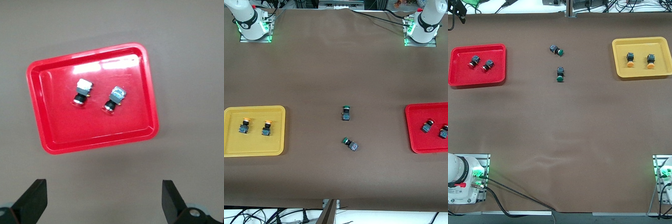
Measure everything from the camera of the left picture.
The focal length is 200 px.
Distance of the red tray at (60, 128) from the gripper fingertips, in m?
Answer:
0.432 metres
